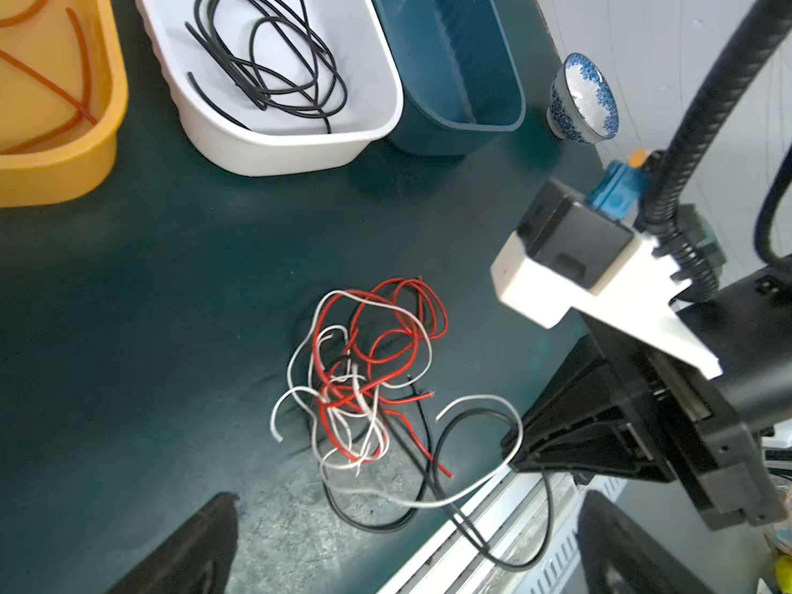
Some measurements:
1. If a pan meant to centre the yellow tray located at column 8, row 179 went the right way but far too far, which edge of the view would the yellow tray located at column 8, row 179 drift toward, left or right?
right
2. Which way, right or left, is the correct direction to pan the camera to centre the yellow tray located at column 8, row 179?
left
